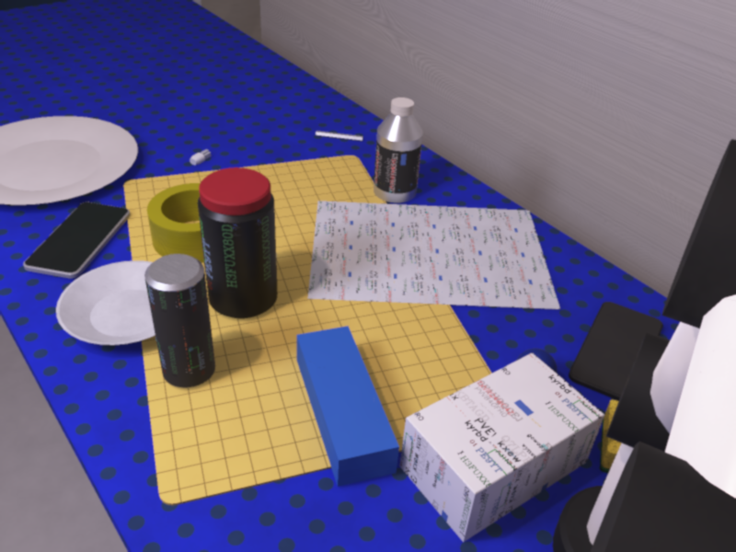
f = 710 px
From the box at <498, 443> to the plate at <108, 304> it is 46 centimetres.
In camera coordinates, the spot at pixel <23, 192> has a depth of 96 centimetres.
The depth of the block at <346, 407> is 65 centimetres.
